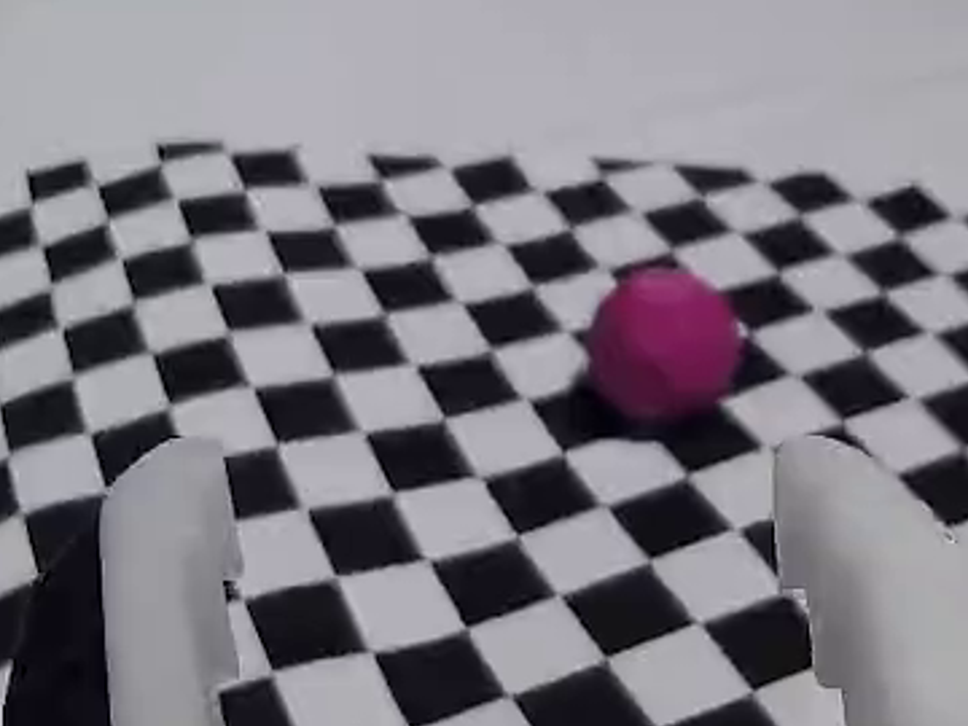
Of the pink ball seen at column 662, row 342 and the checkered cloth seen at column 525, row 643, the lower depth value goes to the checkered cloth.
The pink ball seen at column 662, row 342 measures 3 centimeters across.
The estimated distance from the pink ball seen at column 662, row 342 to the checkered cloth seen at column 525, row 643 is 7 centimeters.
